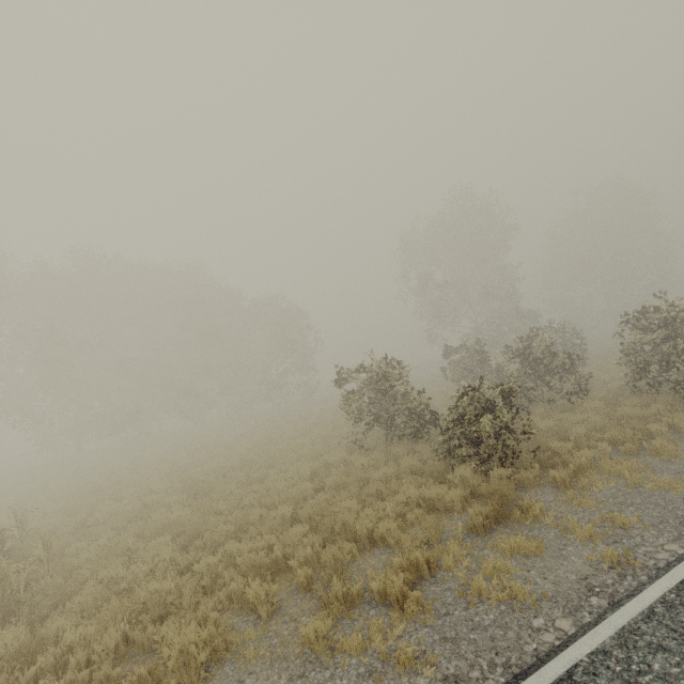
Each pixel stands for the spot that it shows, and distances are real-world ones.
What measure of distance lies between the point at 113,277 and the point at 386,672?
110 feet

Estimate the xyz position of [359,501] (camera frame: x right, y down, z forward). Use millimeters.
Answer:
(448, 4062, 8695)

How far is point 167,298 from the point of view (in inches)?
1299

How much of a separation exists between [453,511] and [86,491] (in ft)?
54.4

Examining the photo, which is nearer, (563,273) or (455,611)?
(455,611)

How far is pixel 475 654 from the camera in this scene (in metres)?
3.96

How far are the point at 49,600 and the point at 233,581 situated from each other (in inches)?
156

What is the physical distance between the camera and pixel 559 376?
14.3m

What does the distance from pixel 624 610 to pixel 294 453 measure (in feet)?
36.1

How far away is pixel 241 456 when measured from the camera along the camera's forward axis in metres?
16.8

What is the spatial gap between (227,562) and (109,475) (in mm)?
15496

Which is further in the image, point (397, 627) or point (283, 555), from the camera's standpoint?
point (283, 555)

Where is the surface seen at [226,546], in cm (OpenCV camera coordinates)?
(-250, 442, 738)

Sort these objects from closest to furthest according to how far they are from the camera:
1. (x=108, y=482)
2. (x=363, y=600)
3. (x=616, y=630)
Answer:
(x=616, y=630) → (x=363, y=600) → (x=108, y=482)

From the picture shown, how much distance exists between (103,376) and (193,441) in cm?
1189

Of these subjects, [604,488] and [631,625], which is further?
[604,488]

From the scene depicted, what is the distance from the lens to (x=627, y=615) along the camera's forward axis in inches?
153

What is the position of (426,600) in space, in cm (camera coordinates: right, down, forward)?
(123, 375, 497)

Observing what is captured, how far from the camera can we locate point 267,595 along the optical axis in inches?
233

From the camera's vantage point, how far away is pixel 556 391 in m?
15.6

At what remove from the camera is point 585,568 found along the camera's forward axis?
495cm

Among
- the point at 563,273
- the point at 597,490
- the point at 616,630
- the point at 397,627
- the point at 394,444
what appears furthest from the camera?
the point at 563,273
